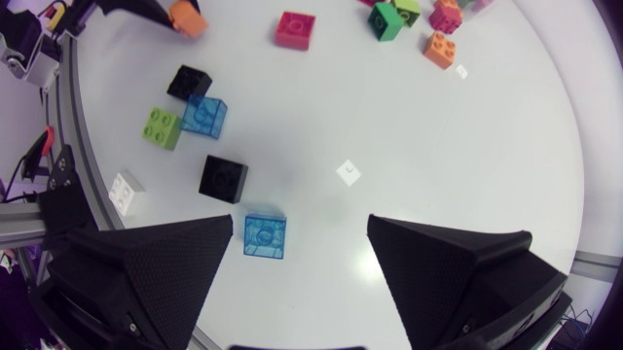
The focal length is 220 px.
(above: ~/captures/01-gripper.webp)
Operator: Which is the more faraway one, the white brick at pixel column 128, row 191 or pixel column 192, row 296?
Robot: The white brick at pixel column 128, row 191.
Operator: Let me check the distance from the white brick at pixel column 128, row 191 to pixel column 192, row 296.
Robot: 16.3 centimeters.
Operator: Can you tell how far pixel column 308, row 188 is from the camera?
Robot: 18.7 centimeters.
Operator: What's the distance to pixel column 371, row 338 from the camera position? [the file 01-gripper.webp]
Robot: 17.5 centimeters.
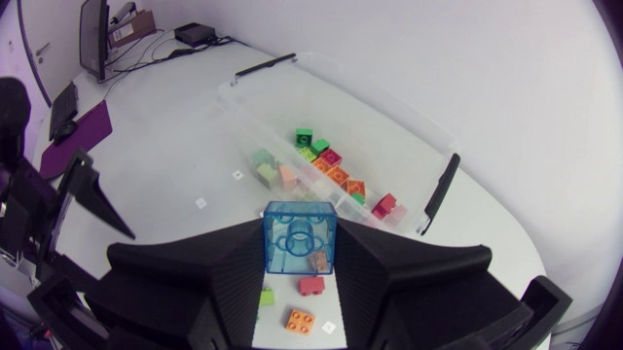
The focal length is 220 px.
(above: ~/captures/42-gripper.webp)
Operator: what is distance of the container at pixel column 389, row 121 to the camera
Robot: 29.8 centimeters.
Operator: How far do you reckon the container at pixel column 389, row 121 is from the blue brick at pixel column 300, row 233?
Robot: 25.9 centimeters.
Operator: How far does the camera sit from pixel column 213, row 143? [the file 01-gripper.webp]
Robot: 18.8 centimeters.
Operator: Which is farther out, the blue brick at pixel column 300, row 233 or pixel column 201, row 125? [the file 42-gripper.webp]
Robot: Pixel column 201, row 125.
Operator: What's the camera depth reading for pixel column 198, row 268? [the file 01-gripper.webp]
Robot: 6.9 centimeters.
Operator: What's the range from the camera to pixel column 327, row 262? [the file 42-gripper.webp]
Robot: 9.1 centimeters.
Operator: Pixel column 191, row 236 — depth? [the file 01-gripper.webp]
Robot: 6.6 centimeters.
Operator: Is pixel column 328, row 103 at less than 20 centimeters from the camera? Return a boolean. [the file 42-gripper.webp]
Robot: False
